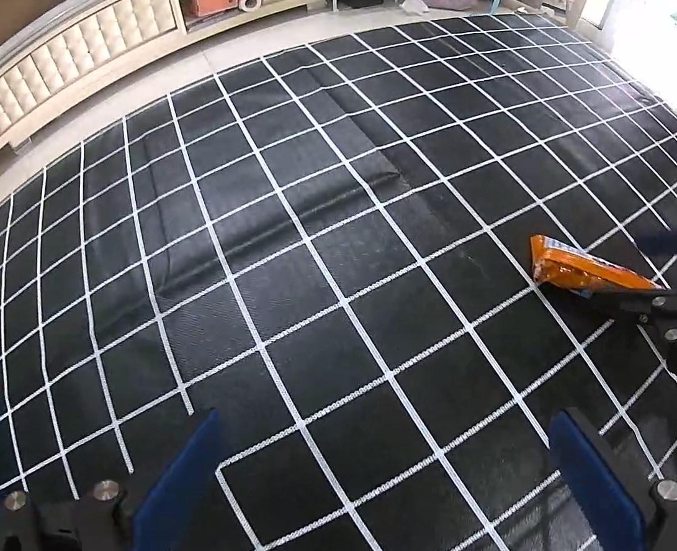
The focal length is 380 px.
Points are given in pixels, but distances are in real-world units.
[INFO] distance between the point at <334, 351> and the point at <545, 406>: 11.7 cm
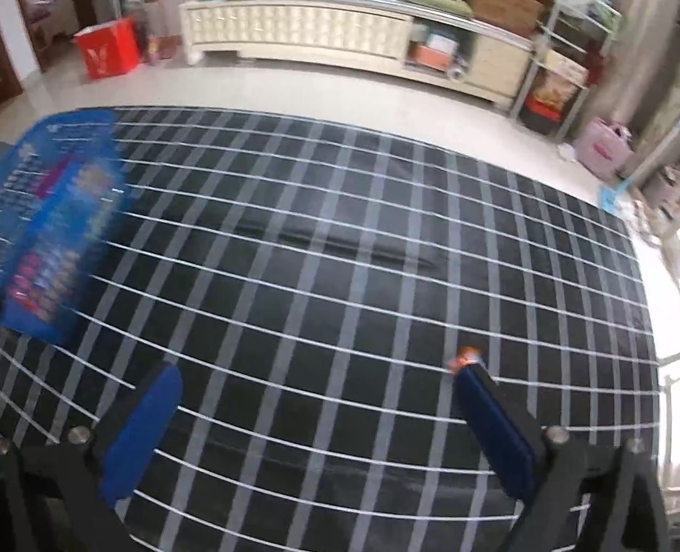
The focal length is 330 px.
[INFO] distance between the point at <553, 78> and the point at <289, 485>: 175.1 cm
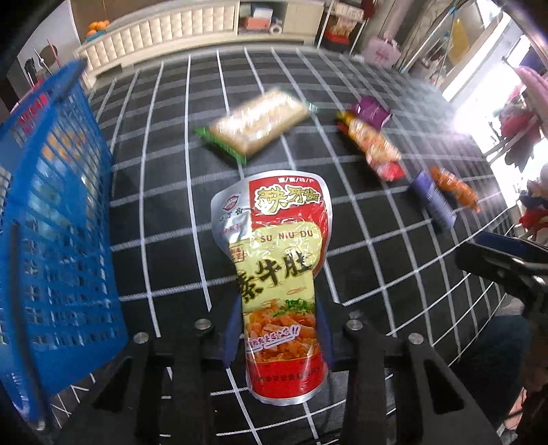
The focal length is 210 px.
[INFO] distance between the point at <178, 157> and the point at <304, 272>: 17.1 cm
